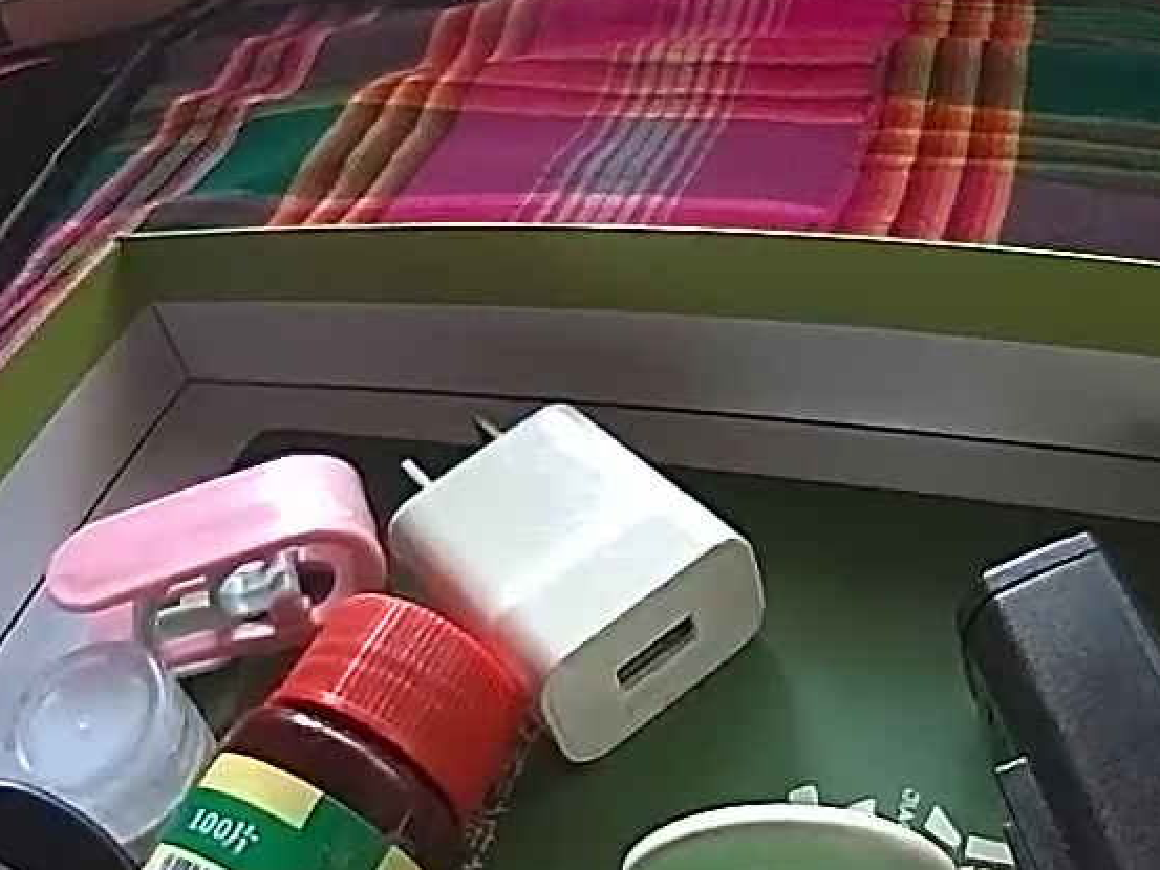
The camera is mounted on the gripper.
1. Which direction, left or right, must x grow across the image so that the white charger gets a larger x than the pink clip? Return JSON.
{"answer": "right"}
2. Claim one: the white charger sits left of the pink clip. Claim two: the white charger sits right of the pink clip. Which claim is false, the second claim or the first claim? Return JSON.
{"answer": "the first claim"}
